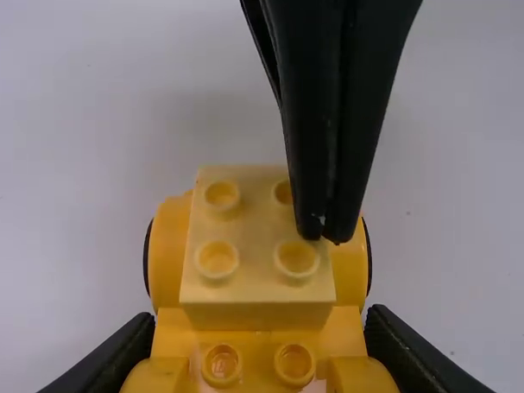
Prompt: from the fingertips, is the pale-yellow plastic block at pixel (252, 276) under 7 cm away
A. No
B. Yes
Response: B

